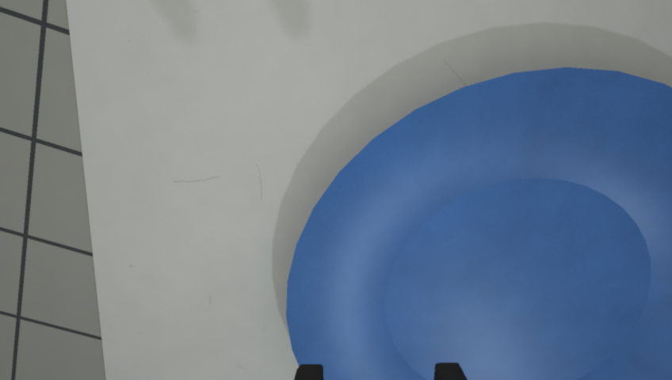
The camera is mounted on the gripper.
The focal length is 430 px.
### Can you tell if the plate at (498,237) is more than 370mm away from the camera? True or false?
false

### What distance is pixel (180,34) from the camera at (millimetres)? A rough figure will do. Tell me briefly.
The z-distance from the camera to pixel (180,34) is 176mm.

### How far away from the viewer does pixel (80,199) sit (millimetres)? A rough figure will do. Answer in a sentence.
The distance between the camera and pixel (80,199) comes out to 206mm.

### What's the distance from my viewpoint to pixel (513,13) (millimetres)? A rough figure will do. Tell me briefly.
The distance between the lens and pixel (513,13) is 173mm.

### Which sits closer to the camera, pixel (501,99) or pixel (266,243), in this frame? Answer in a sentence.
Comparing pixel (501,99) with pixel (266,243), the nearer to the camera is pixel (501,99).

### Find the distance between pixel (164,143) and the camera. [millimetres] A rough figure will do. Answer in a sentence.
From the look of it, pixel (164,143) is 193mm from the camera.

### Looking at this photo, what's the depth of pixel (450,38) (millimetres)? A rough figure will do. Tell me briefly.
The z-distance from the camera to pixel (450,38) is 176mm.

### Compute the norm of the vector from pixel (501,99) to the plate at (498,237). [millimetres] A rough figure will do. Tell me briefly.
Between pixel (501,99) and the plate at (498,237), the distance is 69mm.

